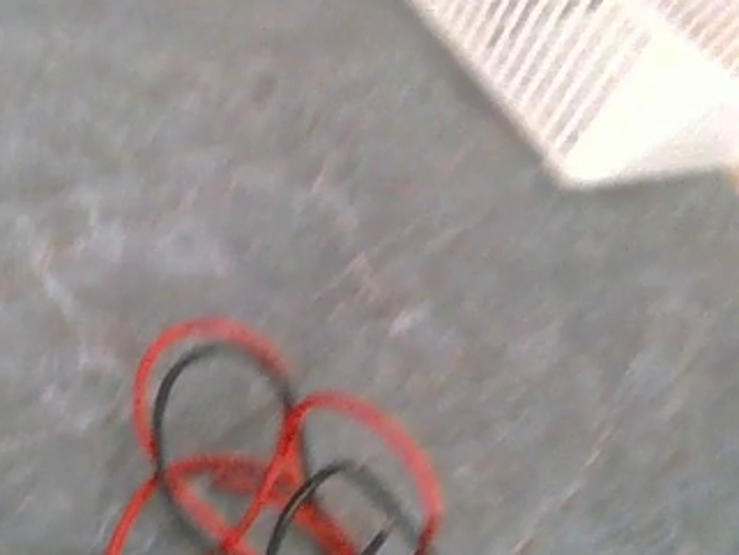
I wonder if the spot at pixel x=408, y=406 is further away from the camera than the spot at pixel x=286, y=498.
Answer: yes
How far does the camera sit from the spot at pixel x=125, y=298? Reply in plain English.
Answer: Estimated at 306 mm.
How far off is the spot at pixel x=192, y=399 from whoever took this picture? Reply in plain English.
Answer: 294 mm or so.
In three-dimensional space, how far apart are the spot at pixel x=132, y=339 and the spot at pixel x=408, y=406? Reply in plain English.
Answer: 109 mm
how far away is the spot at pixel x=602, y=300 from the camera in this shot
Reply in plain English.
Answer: Around 465 mm.
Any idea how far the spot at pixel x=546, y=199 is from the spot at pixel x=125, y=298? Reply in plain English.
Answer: Around 269 mm, point to point.
